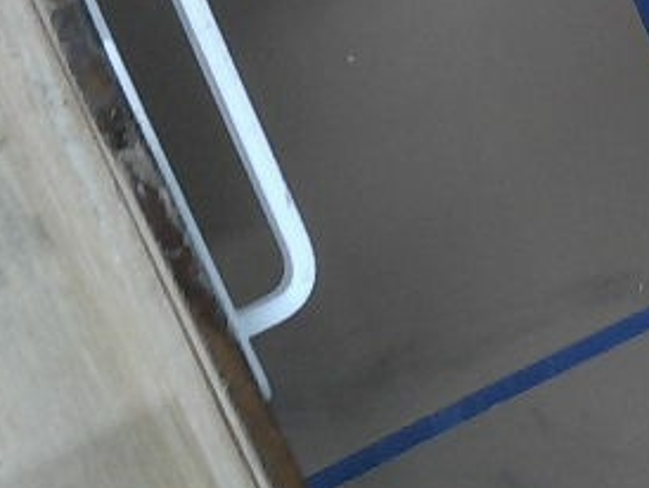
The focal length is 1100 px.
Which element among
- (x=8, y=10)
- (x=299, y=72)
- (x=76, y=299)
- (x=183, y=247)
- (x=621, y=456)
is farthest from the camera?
(x=621, y=456)

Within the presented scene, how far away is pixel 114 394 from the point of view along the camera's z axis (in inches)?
13.73

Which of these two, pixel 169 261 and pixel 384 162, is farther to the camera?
pixel 384 162

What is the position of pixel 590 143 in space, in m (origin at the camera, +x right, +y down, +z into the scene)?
(0.115, -0.043, 0.476)

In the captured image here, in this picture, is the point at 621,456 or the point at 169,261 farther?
the point at 621,456

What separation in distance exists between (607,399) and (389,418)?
98 millimetres

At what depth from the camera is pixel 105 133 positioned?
0.969 feet

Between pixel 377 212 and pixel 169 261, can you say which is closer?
pixel 169 261

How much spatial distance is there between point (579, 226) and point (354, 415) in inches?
5.03

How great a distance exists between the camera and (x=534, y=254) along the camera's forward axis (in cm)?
47.7

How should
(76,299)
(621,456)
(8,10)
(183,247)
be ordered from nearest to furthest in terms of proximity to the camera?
(183,247), (8,10), (76,299), (621,456)

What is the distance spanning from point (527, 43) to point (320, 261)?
127 mm

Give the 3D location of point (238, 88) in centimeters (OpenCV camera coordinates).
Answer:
(-2.5, -4.5, 31.8)

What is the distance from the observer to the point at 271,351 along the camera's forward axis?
469 mm

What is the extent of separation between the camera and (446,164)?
0.470 meters

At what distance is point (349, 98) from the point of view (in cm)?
46.3

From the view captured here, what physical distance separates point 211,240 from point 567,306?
0.517ft

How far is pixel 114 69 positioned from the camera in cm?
29.7

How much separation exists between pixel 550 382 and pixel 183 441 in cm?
19.5

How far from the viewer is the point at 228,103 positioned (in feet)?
1.041

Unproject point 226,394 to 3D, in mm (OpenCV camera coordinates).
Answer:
(-26, 41, 296)

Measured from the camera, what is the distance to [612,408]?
488 mm

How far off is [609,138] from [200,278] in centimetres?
25.1
